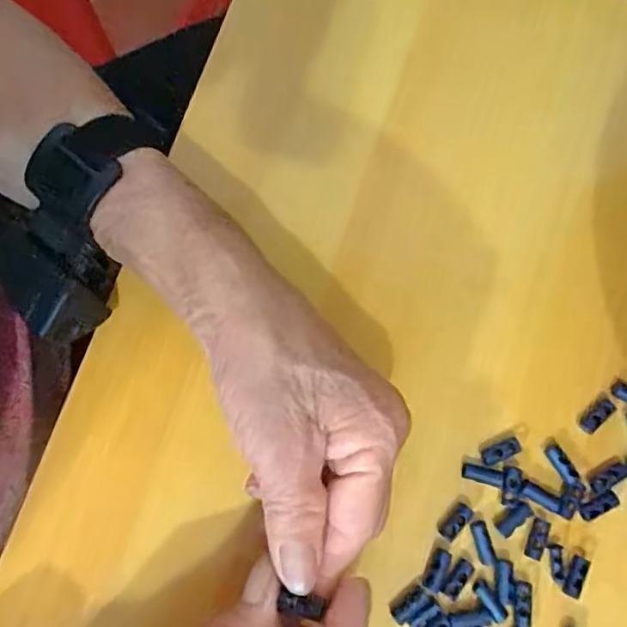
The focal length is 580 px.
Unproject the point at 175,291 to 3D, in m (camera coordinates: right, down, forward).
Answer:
(-0.056, -0.009, 0.235)

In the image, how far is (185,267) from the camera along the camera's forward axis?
8.95 inches

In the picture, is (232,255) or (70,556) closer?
(232,255)

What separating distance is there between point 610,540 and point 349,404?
15.8 centimetres

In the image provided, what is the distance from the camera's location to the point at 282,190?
303 millimetres

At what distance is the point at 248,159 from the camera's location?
306 mm

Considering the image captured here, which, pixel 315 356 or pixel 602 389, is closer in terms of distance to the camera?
pixel 315 356

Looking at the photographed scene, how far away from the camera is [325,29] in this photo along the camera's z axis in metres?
0.31

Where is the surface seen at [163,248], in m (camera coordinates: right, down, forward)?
(-0.060, -0.026, 0.232)

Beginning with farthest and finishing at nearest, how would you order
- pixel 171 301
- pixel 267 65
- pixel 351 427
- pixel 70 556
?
pixel 267 65 → pixel 70 556 → pixel 171 301 → pixel 351 427

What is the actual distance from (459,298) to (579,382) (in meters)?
0.07

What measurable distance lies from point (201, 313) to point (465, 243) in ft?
0.48

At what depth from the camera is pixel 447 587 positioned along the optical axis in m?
0.26

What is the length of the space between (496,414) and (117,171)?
206mm

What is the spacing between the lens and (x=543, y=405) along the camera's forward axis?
0.28 m

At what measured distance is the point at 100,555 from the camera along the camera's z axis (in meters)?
0.27

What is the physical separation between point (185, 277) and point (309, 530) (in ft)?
0.35

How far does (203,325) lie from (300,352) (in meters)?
0.04

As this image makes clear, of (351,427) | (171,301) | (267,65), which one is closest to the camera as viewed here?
(351,427)

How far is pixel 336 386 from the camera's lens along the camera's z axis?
0.21 meters

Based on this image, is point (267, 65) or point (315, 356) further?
point (267, 65)

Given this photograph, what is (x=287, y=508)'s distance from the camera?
0.692 feet

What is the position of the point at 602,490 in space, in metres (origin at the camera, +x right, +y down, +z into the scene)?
(0.136, 0.083, 0.273)
